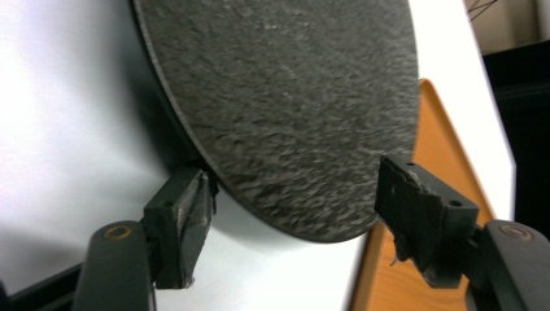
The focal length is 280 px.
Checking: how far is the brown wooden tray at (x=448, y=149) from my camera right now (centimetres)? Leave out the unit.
32.1

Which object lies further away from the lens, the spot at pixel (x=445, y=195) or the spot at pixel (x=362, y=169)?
spot at pixel (x=362, y=169)

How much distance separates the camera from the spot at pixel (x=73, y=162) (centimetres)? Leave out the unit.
7.7

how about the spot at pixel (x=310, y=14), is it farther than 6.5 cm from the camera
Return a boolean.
true

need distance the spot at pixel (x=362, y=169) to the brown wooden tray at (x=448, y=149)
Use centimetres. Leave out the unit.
20.7

